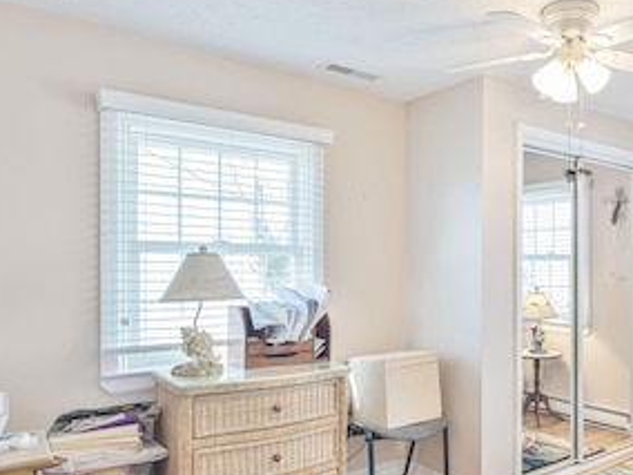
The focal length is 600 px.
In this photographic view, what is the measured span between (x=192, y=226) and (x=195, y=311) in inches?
17.2

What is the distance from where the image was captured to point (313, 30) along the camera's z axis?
115 inches

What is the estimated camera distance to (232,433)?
2806 mm

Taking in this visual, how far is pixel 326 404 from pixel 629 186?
282 cm

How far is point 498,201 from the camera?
3.34 meters

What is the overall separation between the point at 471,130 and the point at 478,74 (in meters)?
0.31

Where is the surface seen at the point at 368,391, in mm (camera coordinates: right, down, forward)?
(316, 863, 3345)

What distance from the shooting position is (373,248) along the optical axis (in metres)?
3.81

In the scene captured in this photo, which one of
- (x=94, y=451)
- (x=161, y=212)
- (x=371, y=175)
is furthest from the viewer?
(x=371, y=175)

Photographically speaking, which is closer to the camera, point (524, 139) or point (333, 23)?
point (333, 23)

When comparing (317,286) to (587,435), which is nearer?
(317,286)

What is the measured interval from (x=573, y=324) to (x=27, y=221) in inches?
124

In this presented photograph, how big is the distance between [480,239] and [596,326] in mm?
1721

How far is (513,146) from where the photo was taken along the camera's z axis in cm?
342

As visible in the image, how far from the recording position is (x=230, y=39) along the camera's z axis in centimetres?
315

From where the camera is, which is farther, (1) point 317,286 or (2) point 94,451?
(1) point 317,286

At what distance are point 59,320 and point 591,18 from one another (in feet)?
8.72

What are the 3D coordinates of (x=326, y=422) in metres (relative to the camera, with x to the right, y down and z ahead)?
(0.08, 0.93, 3.03)

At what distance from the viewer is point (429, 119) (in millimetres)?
3756

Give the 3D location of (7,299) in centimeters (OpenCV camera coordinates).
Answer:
(-125, 28, 292)

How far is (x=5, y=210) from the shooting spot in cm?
293

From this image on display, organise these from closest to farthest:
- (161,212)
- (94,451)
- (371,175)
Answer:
(94,451)
(161,212)
(371,175)

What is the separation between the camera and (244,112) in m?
3.45
